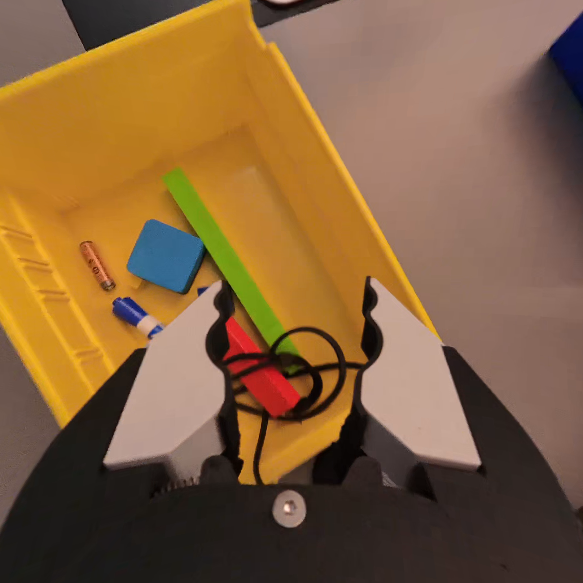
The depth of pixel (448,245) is 29.7 centimetres.
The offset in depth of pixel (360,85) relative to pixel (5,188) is 9.0 centimetres.
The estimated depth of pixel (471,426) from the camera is 6.5 centimetres.
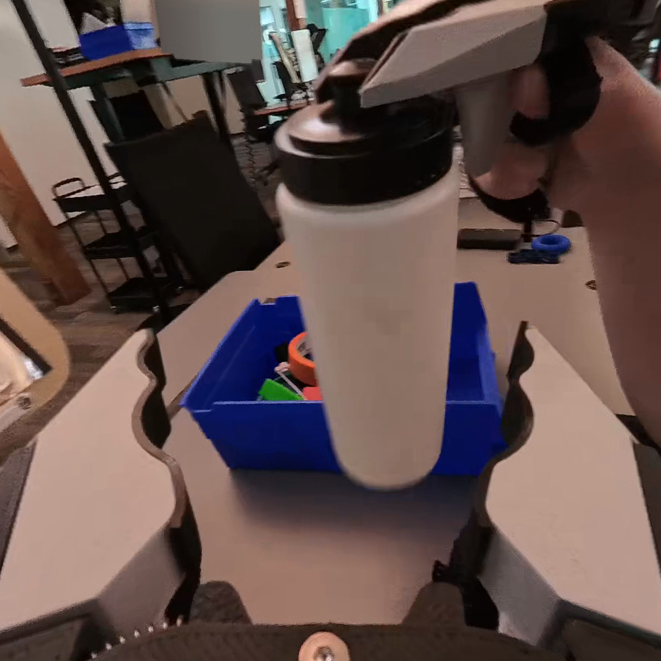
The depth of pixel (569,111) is 17.3 centimetres.
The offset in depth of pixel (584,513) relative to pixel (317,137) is -7.8 centimetres.
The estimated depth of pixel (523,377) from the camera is 10.1 centimetres.
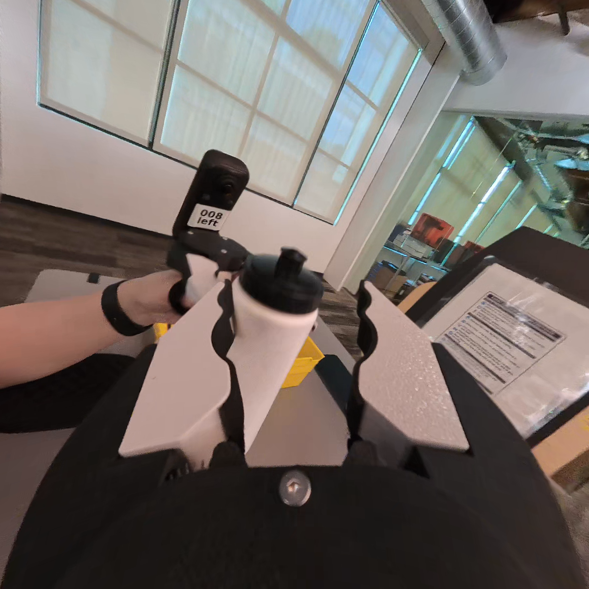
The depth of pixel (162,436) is 6.3 centimetres.
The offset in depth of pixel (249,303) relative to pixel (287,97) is -248.4 centimetres.
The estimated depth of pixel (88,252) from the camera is 200.9 centimetres.
